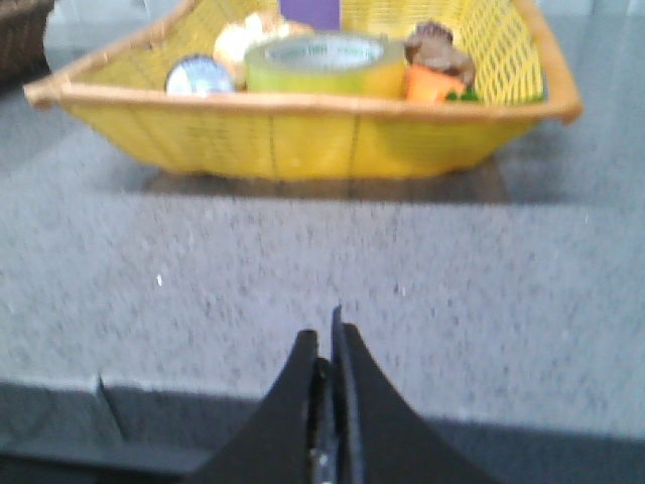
- distance camera to the surface at (113, 107): 0.273 m.
- distance the surface at (556, 353) to the surface at (177, 456): 0.157 m.
- the surface at (389, 207) depth estimate: 0.284 m.
- nearer to lens (the surface at (177, 456) / the surface at (321, 453)): The surface at (321, 453).
